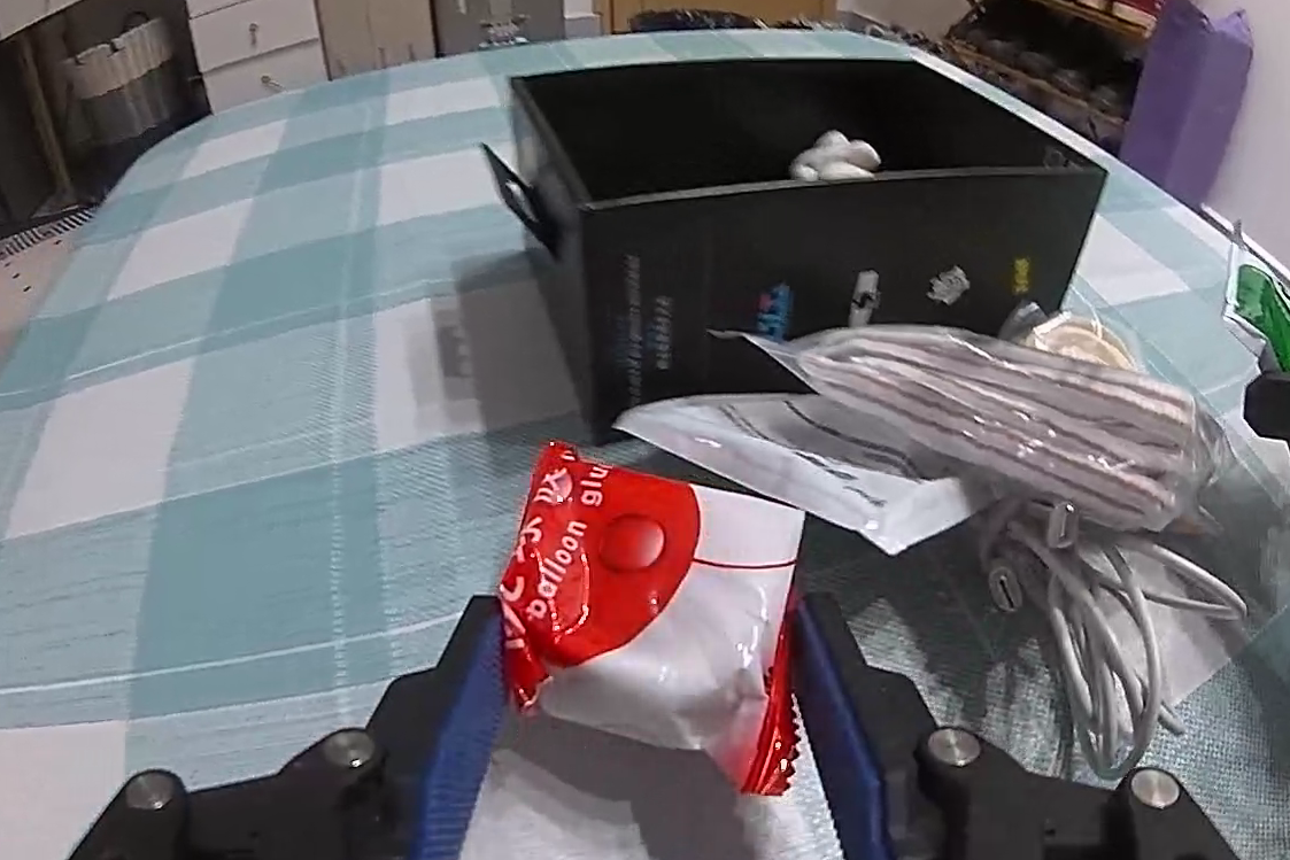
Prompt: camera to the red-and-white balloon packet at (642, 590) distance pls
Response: Around 11.3 centimeters.

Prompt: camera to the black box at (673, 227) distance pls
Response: Around 15.7 centimeters.

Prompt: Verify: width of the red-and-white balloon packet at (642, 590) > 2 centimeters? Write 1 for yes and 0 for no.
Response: 1

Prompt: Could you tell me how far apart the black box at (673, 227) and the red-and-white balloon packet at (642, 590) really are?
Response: About 8.5 centimeters apart.

